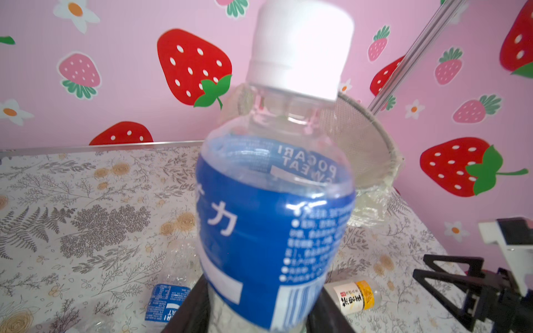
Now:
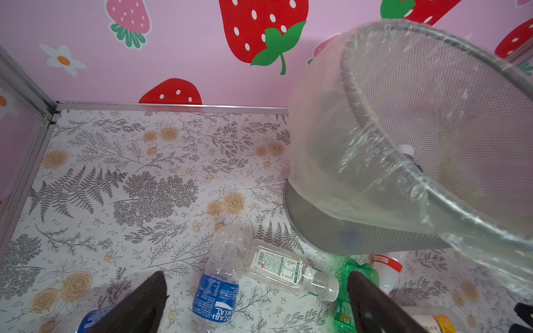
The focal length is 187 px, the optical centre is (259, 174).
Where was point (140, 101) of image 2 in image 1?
[90, 143]
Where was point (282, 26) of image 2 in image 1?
[214, 78]
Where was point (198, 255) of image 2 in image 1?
[152, 273]
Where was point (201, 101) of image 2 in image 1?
[152, 139]
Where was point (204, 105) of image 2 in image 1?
[155, 142]
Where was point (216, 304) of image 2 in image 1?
[168, 305]
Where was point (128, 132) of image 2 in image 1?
[78, 172]
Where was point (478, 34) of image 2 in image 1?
[354, 79]
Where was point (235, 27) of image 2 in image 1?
[176, 80]
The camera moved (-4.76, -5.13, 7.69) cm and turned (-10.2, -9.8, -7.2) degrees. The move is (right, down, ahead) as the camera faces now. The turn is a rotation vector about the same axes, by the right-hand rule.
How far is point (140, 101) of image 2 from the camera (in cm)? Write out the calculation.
In image 1: (90, 143)
Lens distortion: small
Corrected for the turn = (90, 143) rotated by (10.2, 9.8, 7.2) degrees = (140, 96)
Shift in y = 96 − 101 = -5 px, too small to triangulate
Depth by eye ≈ 47.7 cm
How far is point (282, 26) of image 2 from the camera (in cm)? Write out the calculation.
In image 1: (214, 78)
Lens distortion: small, but non-square pixels can throw off triangulation
Depth by eye ≈ 38.2 cm
